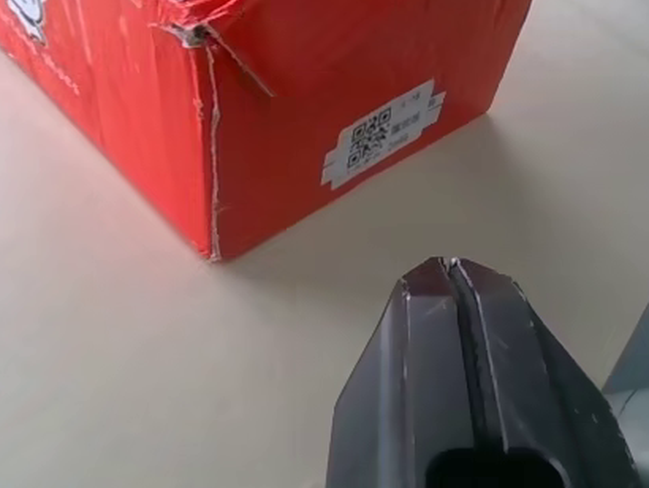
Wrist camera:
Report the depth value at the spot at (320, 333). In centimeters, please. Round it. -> 16 cm
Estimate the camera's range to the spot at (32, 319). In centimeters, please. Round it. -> 15 cm
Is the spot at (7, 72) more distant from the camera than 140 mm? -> yes
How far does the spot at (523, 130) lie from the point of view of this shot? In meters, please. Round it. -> 0.21 m
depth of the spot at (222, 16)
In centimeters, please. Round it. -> 11 cm
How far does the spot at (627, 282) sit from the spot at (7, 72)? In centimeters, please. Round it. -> 20 cm
